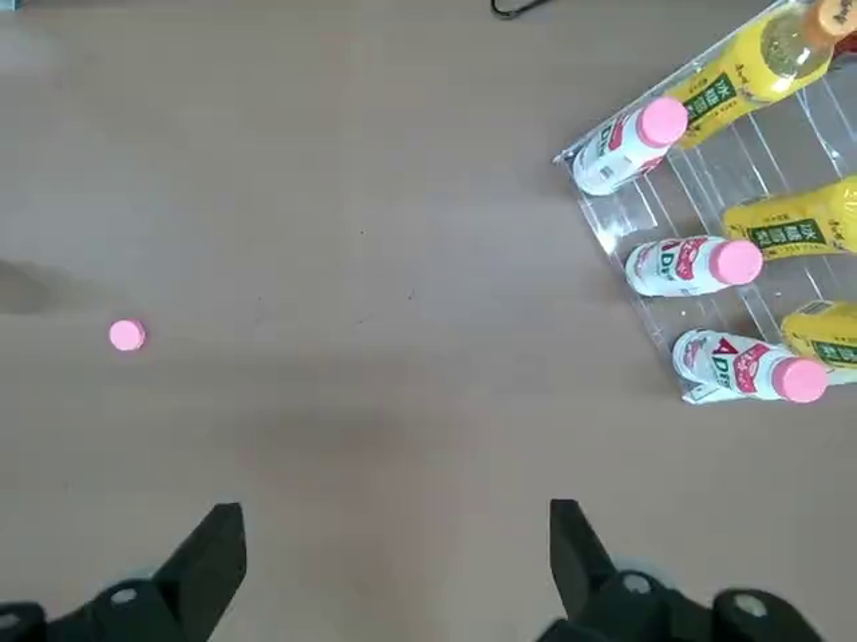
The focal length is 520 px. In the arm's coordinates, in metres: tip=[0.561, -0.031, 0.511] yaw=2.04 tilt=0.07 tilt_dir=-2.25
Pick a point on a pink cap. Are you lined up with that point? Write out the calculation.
Pink cap: pixel (662, 123)
Where the gripper would land: (436, 346)
Offset right in the picture ≈ 0.198 m
Offset up in the picture ≈ 0.210 m
Picture right, in the arm's axes = (cos(yaw), sin(yaw)) = (cos(2.04), sin(2.04)) = (-0.452, 0.892)
Picture up, in the arm's axes = (-sin(yaw), cos(yaw)) = (-0.892, -0.452)
Move = offset right × picture right + offset up × picture up = 0.198 × (-0.452, 0.892) + 0.210 × (-0.892, -0.452) = (-0.277, 0.082) m
Goal = tip + move = (0.561, -0.031) + (-0.277, 0.082) = (0.284, 0.051) m
Length of the move = √((-0.277)² + 0.082²) = 0.289 m
Lined up (within 0.02 m)? 0.289 ≥ 0.02, so no
